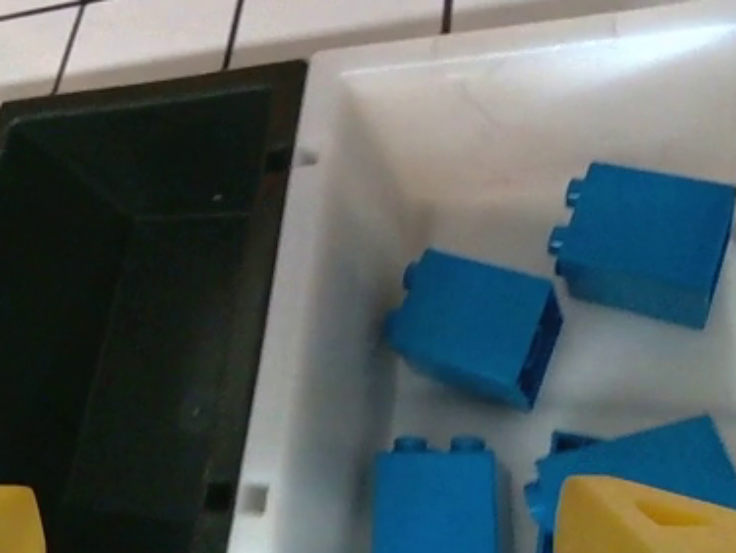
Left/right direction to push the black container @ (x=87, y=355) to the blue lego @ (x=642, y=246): right.
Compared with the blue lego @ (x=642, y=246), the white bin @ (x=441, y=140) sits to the left in the photo.
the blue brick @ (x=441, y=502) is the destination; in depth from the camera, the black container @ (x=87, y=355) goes closer
